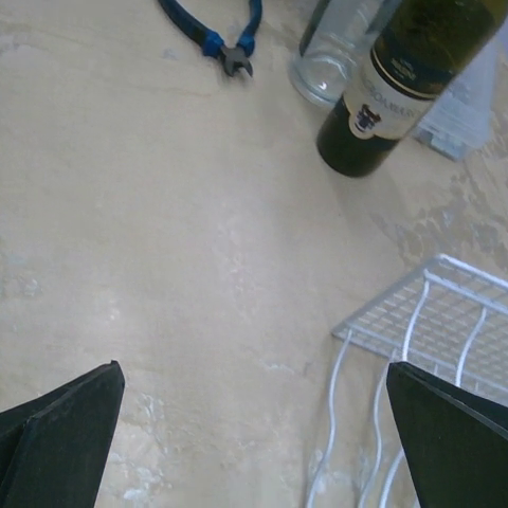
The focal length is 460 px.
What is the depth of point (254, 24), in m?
0.51
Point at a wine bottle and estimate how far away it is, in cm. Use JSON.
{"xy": [439, 31], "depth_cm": 33.4}
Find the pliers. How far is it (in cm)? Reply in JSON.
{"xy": [233, 57], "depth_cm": 47.6}
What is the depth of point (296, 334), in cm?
38.3
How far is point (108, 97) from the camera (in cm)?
42.7
